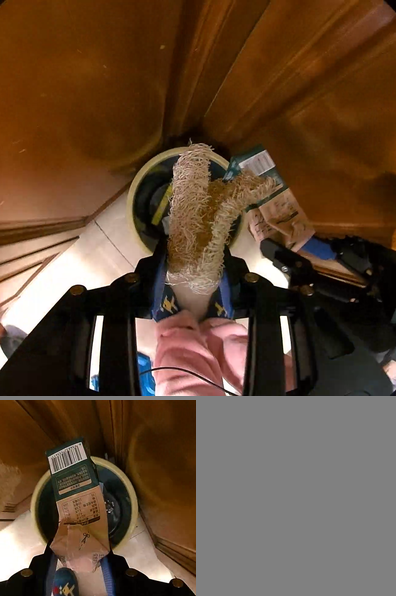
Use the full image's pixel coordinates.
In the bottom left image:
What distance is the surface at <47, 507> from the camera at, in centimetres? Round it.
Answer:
45
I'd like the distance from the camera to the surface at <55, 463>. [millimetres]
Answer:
118
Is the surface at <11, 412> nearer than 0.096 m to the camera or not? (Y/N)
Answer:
N
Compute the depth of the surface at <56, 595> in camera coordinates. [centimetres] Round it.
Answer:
46
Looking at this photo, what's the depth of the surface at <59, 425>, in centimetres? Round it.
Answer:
30
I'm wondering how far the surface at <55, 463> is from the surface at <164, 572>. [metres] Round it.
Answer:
0.56
